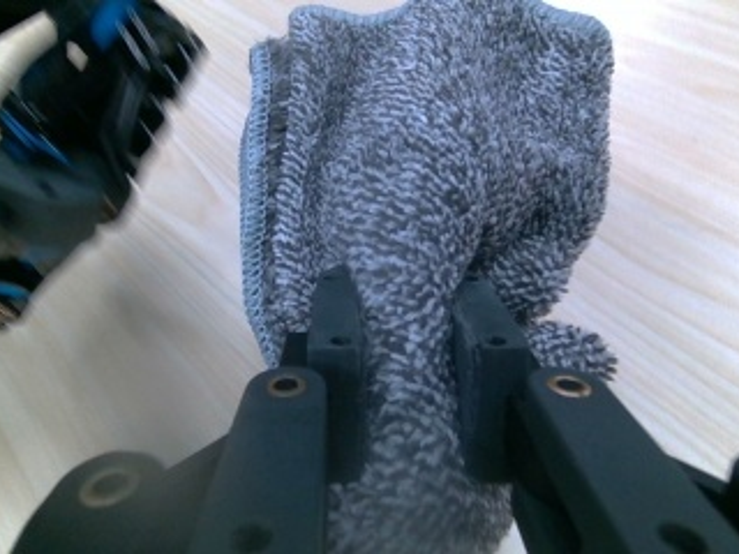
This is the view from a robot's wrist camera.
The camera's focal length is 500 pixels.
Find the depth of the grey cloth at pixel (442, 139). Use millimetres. I'd estimate 97 mm.
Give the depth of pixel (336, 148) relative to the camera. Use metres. Somewhere near 0.114 m.
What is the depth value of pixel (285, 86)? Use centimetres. Pixel (285, 86) sits about 13.0 cm away.
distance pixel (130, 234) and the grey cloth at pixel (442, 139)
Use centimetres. 23.2 cm
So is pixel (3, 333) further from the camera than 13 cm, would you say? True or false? true
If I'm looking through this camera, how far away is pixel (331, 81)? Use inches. Close to 5.1 in.
